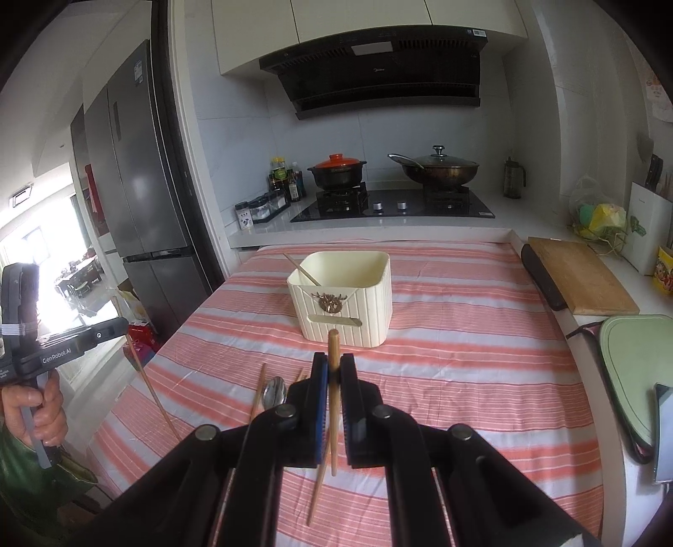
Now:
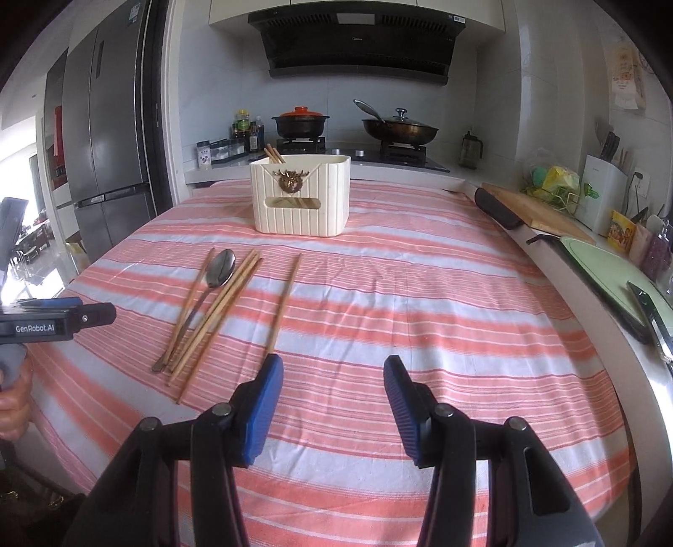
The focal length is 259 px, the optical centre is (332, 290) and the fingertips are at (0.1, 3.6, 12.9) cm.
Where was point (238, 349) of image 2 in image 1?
[295, 482]
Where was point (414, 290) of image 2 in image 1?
[444, 419]
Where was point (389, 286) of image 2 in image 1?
[422, 416]
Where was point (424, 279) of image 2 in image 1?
[456, 404]
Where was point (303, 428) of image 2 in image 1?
[339, 543]
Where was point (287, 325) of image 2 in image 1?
[332, 461]
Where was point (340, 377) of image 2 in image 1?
[369, 508]
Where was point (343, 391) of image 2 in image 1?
[369, 519]
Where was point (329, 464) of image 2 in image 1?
out of view
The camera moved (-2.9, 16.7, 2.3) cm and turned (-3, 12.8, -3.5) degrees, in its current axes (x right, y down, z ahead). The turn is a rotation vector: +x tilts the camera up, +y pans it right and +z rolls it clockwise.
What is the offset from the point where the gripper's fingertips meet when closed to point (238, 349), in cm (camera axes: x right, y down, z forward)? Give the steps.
Match in image 1: (295, 482)
Lens distortion: too large to triangulate
Estimated depth ≈ 22.8 cm
Right of the camera ≈ -8.8 cm
Down from the camera ≈ 5.5 cm
Offset = (right, down, depth) - fingertips = (-8.8, 5.5, 22.8) - (0.1, 3.6, 12.9) = (-8.9, 1.9, 9.9) cm
Is that point where the fingertips would close? no
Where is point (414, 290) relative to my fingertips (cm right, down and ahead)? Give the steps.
Match in image 1: (444, 419)
Lens distortion: too large to triangulate
Estimated depth ≈ 31.1 cm
Right of the camera ≈ 10.2 cm
Down from the camera ≈ -0.1 cm
Offset = (right, down, depth) - fingertips = (10.2, -0.1, 31.1) - (0.1, 3.6, 12.9) = (10.1, -3.7, 18.2) cm
Is that point where the fingertips would close? no
